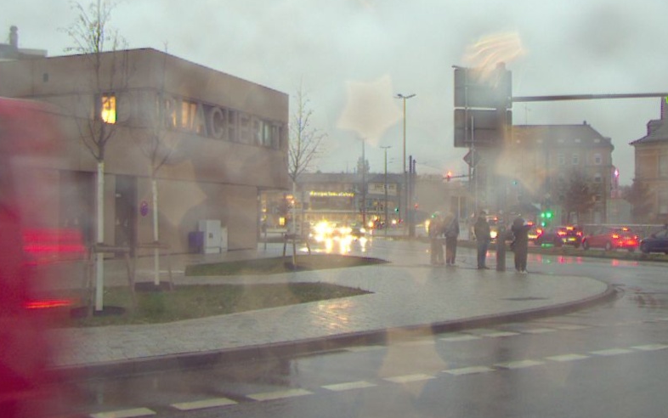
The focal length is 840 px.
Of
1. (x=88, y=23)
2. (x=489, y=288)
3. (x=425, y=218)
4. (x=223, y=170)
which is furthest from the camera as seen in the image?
(x=223, y=170)

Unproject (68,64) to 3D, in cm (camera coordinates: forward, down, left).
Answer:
(3197, -541, 1041)

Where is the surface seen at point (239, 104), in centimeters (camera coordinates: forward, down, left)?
(3798, -460, 436)

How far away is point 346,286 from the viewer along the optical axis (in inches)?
674

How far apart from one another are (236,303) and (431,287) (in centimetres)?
428

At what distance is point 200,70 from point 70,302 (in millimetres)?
31488

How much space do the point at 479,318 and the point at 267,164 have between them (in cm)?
2930

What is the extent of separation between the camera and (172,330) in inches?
390

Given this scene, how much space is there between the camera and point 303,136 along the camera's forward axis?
26500 mm

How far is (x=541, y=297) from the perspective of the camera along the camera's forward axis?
1416cm

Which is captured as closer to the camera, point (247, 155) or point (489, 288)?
point (489, 288)

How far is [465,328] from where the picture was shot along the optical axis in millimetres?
10897

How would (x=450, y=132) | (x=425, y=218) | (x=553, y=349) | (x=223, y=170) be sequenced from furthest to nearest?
(x=223, y=170) > (x=425, y=218) > (x=450, y=132) > (x=553, y=349)

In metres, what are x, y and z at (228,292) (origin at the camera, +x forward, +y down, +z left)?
(16.37, 1.58, 2.09)

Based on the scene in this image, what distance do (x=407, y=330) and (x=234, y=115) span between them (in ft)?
90.7

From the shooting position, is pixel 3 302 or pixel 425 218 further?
pixel 425 218

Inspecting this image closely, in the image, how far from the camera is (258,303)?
44.0 feet

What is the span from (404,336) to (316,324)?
108cm

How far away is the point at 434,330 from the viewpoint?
34.6 ft

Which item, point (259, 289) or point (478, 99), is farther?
point (478, 99)

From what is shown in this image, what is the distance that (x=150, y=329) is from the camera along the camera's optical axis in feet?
33.3

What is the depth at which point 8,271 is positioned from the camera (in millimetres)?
3710

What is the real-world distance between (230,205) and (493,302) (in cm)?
2496
